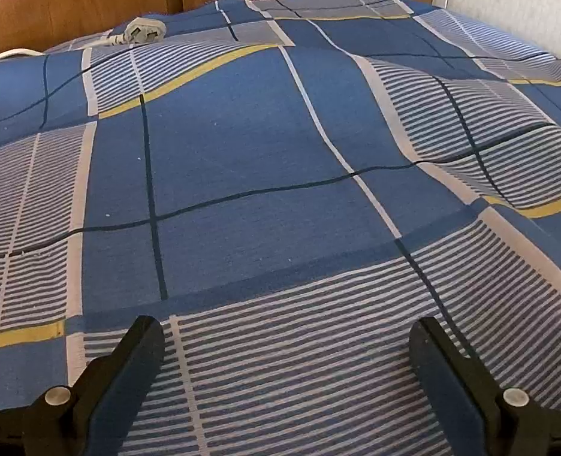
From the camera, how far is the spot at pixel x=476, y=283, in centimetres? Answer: 12cm
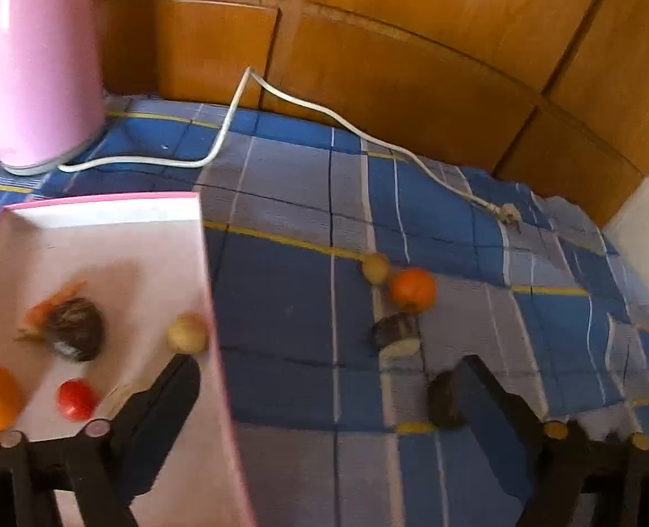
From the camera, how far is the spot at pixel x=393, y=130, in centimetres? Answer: 44cm
